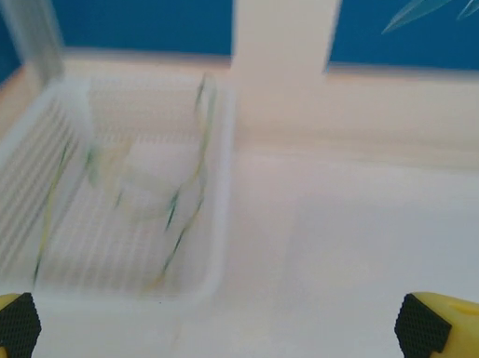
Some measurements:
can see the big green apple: No
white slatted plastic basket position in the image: (224, 185)
